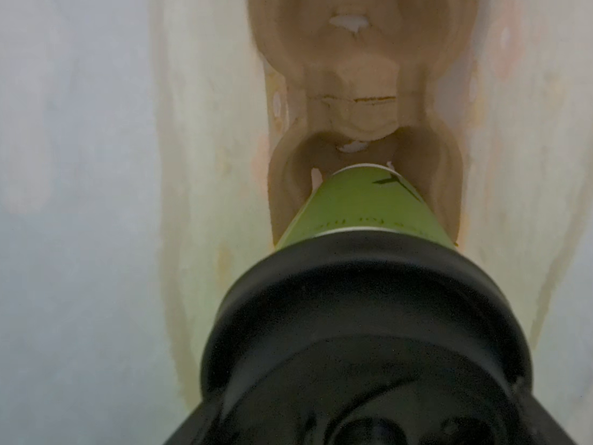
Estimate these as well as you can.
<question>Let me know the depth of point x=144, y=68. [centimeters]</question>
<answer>The camera is 20.1 centimeters from point x=144, y=68.</answer>
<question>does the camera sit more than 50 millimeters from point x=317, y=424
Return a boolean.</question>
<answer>true</answer>
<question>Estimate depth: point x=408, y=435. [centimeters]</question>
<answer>Roughly 6.8 centimeters from the viewpoint.</answer>
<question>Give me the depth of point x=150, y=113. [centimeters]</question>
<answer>Roughly 20.9 centimeters.</answer>
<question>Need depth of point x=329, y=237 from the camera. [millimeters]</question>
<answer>Looks like 76 millimeters.</answer>
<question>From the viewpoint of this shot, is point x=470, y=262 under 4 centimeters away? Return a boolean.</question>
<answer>false</answer>
